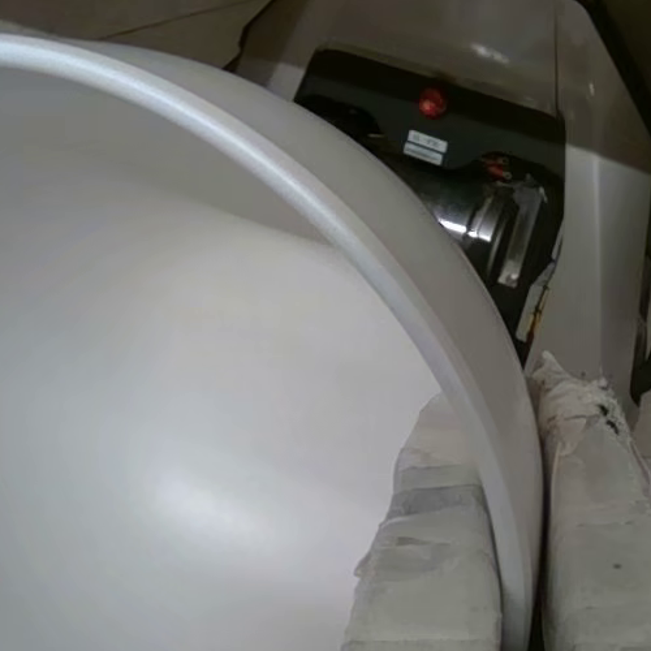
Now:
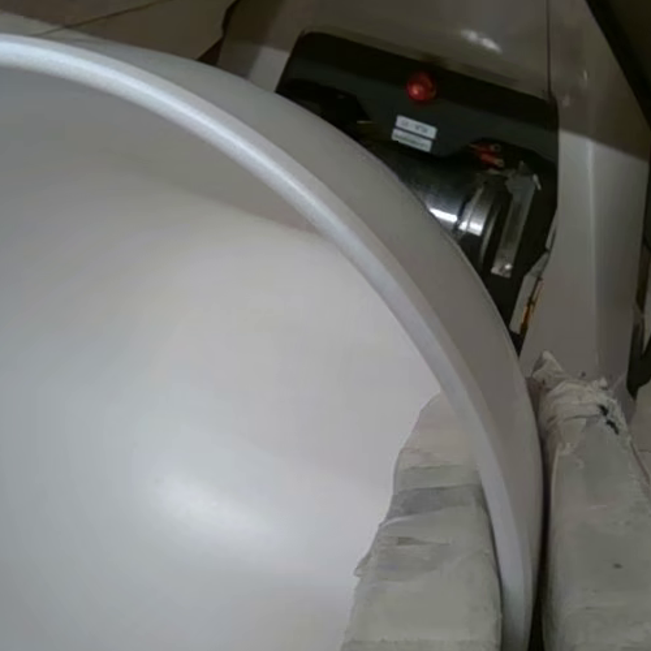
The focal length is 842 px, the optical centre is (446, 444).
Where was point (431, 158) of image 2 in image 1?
[441, 170]
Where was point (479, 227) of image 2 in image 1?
[487, 238]
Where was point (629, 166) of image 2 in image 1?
[633, 178]
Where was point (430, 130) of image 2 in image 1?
[441, 145]
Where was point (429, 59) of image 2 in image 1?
[439, 76]
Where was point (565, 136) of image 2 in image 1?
[571, 149]
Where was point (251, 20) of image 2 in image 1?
[268, 37]
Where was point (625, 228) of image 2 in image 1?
[629, 240]
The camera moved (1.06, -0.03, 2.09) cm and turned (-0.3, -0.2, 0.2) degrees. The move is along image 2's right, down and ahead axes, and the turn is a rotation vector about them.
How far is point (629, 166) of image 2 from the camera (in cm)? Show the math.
Match in image 1: (633, 178)
Lens distortion: small
With the camera's turn undone = (633, 178) rotated by (0.3, 0.2, -0.2) degrees = (635, 172)
Parallax in x = 635 − 629 = 6 px, too small to triangulate
Depth by eye ≈ 72.4 cm
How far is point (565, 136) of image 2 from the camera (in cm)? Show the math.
Match in image 1: (571, 149)
Lens distortion: small
With the camera's turn undone = (571, 149) rotated by (0.3, 0.2, -0.2) degrees = (573, 143)
Parallax in x = 573 − 565 = 8 px, too small to triangulate
Depth by eye ≈ 71.8 cm
